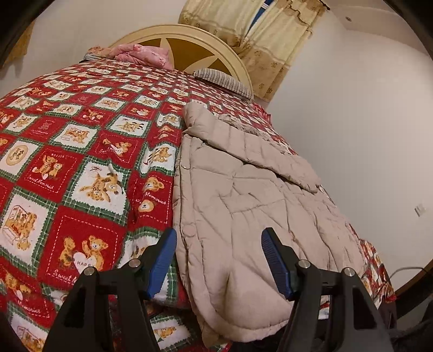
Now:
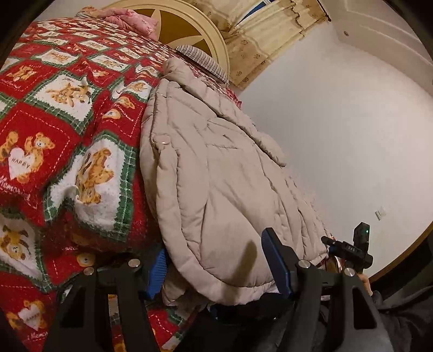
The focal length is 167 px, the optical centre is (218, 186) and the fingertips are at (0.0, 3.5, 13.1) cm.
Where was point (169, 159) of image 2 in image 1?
[195, 254]
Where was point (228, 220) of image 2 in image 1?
[248, 286]
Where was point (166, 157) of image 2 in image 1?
[193, 254]
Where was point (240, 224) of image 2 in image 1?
[259, 288]
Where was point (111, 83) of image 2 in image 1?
[137, 159]
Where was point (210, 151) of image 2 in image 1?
[234, 222]
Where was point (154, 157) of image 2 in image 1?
[185, 249]
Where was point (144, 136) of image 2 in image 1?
[176, 225]
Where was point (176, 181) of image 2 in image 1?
[203, 270]
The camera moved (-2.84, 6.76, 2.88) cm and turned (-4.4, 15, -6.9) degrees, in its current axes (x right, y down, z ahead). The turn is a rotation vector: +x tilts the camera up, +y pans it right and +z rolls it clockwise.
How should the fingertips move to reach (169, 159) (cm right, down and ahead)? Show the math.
Same point in image 1: (195, 254)
Lens distortion: small
Without the rotation = (195, 254) rotated by (4.4, -15, 6.9) degrees = (141, 238)
Shift in y = 238 - 159 = 79 px
Pixels from centre = 238 - 186 = 52 px
Depth = (focal length * move down - pixels from centre * move ahead) / shift = (167 * 6.76 - 52 * 2.88) / 79 = (1128.92 - 149.76) / 79 = 979.16 / 79 = 12.4 cm
Right of the camera ~ -3.8 cm
Down from the camera ~ -2.1 cm
Offset = (right, down, depth) - fingertips = (-3.8, -2.1, 12.4) - (0.0, 3.5, 13.1) = (-3.8, -5.6, -0.7) cm
Between the fingers? no
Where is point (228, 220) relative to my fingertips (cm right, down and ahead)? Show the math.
Same point in image 1: (248, 286)
Lens distortion: too large to triangulate
Depth by eye ~ 12.6 cm
Right of the camera = (x - centre x) * depth / focal length = (228 - 218) * 12.6 / 167 = 0.8 cm
Down from the camera = (y - centre y) * depth / focal length = (220 - 186) * 12.6 / 167 = 2.6 cm
Offset = (right, down, depth) - fingertips = (0.8, 2.6, 12.6) - (0.0, 3.5, 13.1) = (0.8, -0.9, -0.5) cm
Between the fingers? yes
